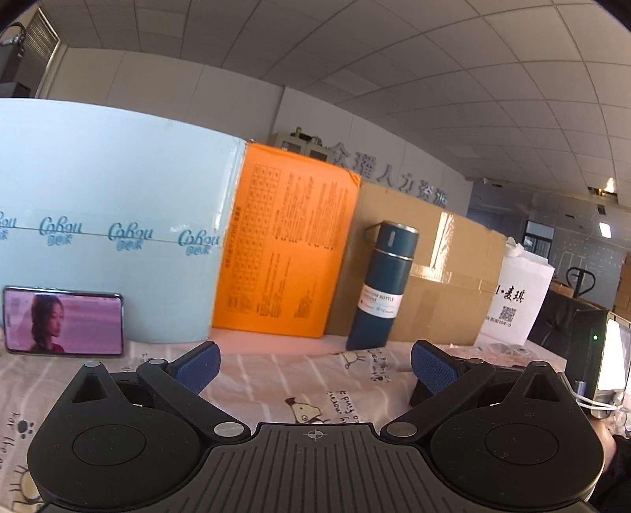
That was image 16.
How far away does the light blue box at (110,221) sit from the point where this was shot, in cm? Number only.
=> 26.2
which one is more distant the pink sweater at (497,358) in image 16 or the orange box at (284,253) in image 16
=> pink sweater
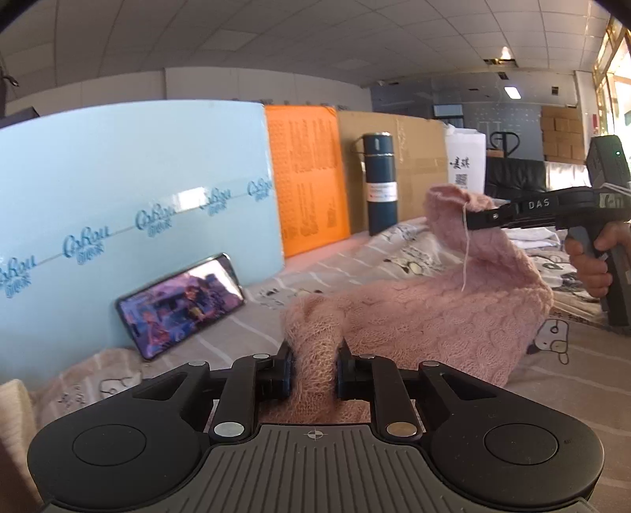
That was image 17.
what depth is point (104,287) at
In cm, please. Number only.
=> 24.5
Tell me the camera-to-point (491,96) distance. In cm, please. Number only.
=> 421.2
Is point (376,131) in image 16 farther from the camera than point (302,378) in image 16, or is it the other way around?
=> point (376,131) in image 16
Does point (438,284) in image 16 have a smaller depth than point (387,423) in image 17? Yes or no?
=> no
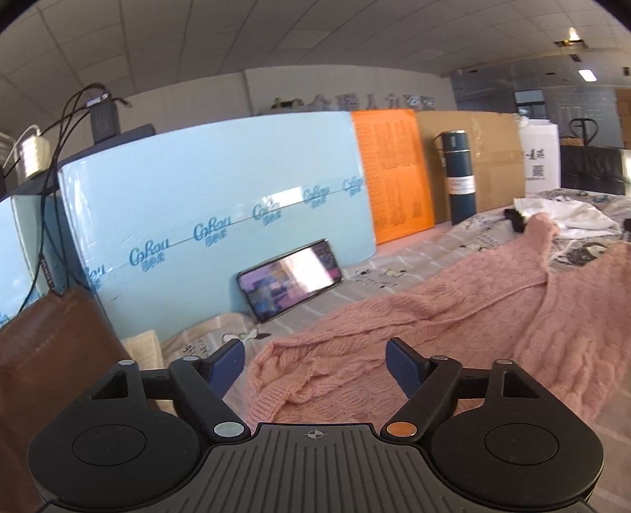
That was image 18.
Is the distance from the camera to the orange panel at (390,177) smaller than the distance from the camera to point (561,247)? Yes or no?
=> no
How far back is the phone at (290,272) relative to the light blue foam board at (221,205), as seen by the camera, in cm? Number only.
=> 6.1
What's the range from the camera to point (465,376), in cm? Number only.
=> 8.6
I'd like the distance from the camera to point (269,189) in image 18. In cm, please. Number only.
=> 40.1
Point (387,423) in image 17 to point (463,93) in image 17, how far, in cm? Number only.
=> 659.7
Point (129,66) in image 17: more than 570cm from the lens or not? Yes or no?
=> no
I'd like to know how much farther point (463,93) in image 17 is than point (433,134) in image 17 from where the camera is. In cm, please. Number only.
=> 391.4
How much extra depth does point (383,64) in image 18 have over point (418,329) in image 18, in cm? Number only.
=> 389.7
